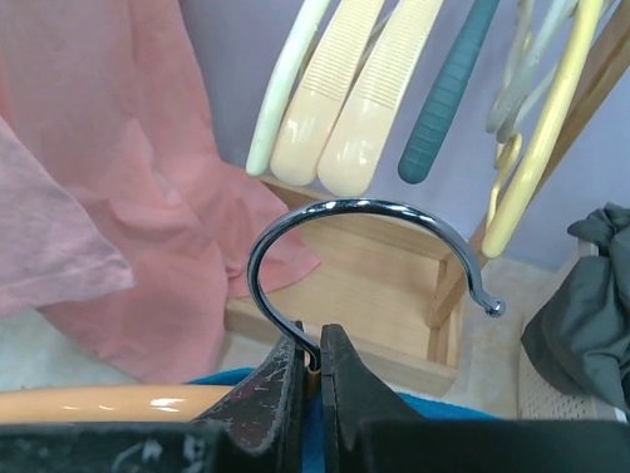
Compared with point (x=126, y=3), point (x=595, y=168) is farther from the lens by 18 centimetres.
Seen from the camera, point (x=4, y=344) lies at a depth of 55 centimetres.
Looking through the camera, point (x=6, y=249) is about 35 centimetres away.
